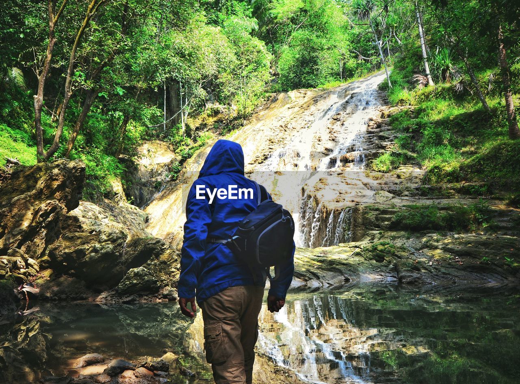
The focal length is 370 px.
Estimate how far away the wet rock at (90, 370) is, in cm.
310.2
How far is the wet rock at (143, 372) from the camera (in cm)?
294.3
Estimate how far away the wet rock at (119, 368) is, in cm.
301.4
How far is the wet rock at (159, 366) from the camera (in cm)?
306.2
